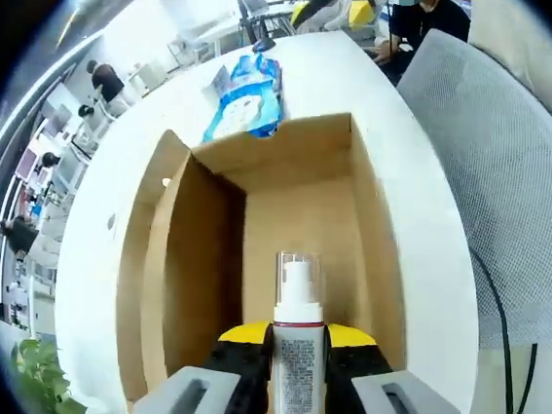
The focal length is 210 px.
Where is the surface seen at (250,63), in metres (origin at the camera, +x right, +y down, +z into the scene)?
(-0.059, -0.288, 0.337)

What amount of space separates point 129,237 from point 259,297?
0.21 metres

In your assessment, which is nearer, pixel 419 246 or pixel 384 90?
pixel 419 246

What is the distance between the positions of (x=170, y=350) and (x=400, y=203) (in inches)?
10.07

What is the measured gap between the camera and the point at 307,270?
0.11m

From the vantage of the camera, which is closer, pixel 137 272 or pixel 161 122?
pixel 137 272

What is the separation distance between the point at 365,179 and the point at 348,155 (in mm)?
55

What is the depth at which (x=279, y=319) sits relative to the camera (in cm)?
9.6

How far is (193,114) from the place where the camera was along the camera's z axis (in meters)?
0.41

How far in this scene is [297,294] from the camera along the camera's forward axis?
103 millimetres

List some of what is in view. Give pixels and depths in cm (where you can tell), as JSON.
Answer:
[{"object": "blue pack", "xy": [248, 95], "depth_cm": 30.7}, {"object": "grey mesh chair", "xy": [523, 199]}, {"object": "open cardboard shoe box", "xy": [200, 268], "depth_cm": 17.0}, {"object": "small white spray bottle", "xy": [298, 301], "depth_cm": 10.0}]

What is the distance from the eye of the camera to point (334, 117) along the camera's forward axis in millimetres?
153

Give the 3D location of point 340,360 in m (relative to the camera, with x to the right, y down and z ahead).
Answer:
(0.024, 0.060, 0.061)

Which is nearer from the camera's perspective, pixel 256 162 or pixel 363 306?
pixel 363 306

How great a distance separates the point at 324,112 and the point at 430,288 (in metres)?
0.28

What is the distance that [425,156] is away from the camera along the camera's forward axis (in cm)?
20.8

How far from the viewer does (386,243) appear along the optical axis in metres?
0.11

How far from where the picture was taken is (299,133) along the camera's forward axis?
0.17 m
